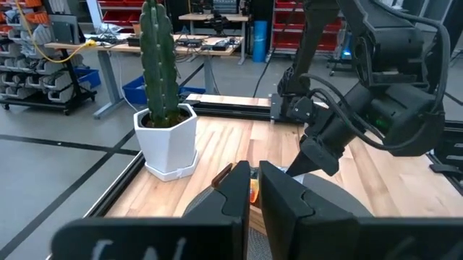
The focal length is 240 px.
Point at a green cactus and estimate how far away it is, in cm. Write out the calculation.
Location: (156, 40)
Endpoints: (142, 65), (174, 61)
Apparent size = √((174 − 142)² + (65 − 61)²) = 32 px
True size ≈ 5.8 cm
Depth = focal length × true size / apparent size = 240 × 5.8 / 32 = 43.5 cm
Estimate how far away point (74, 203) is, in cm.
156.0
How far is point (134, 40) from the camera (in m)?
2.142
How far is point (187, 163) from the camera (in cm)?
54.4
